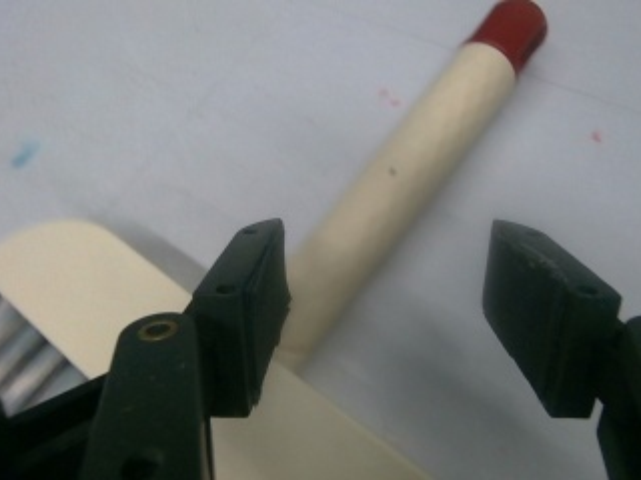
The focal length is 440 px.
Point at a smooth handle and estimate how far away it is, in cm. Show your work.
Pixel: (405, 181)
Opposite edges: (375, 157), (429, 199)
Apparent span = √((429 − 375)² + (199 − 157)²) = 68 px
Actual span ≈ 2.2 cm
Depth = focal length × actual span ÷ apparent span = 440 × 2.2 ÷ 68 = 14.2 cm
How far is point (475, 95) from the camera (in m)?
0.141
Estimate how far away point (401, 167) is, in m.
0.134
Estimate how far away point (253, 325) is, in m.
0.072
